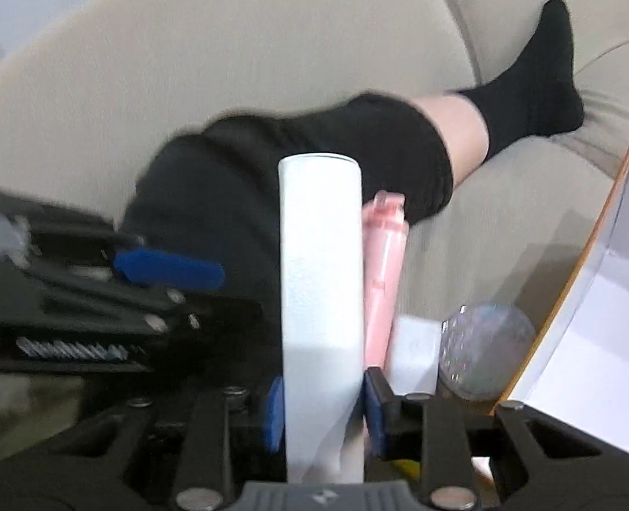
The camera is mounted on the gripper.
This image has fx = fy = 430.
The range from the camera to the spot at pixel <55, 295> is 12cm.
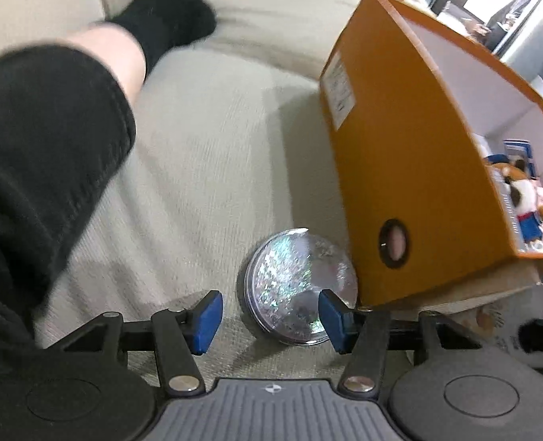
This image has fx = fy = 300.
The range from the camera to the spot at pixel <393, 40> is 15cm.
